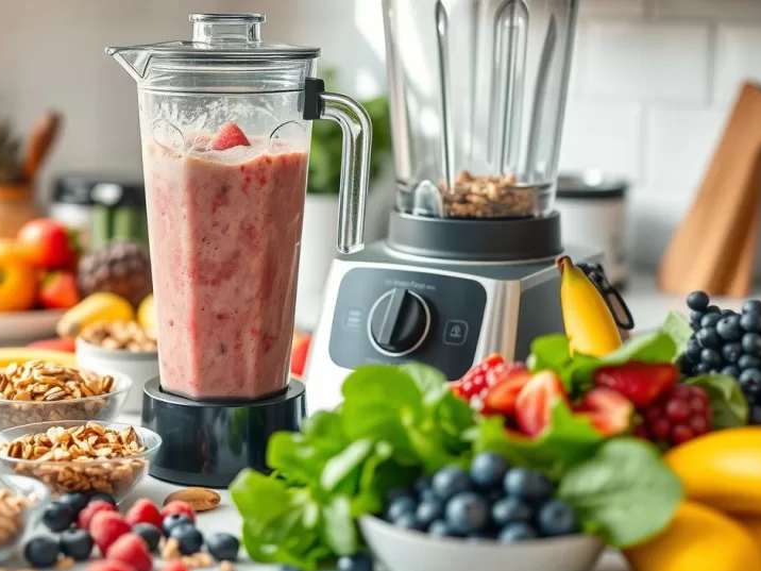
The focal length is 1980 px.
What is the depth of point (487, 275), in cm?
138.5
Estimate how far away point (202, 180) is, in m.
1.27
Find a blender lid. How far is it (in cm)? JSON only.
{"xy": [214, 44], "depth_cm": 130.0}
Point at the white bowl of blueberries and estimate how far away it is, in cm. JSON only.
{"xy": [483, 538], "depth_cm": 107.9}
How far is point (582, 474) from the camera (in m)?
1.08
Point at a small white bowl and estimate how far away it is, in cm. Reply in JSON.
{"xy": [482, 569], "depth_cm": 107.9}
